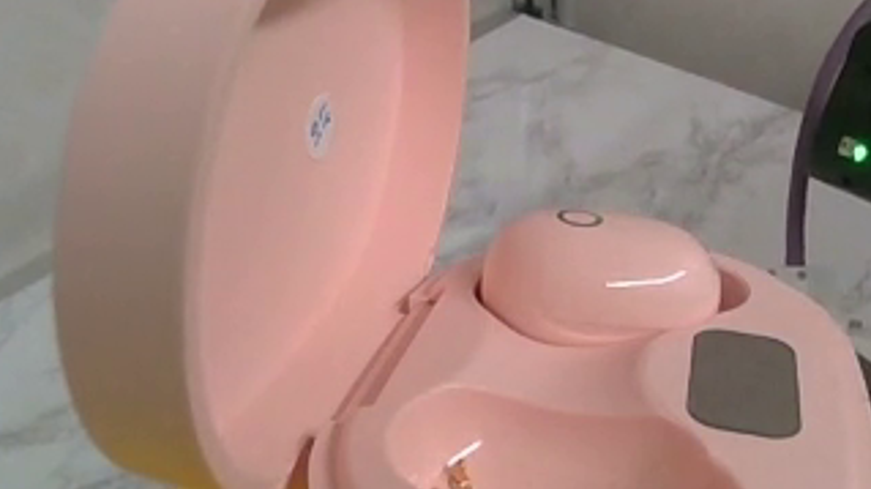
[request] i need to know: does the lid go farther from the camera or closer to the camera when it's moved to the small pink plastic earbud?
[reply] farther
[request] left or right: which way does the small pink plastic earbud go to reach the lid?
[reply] left
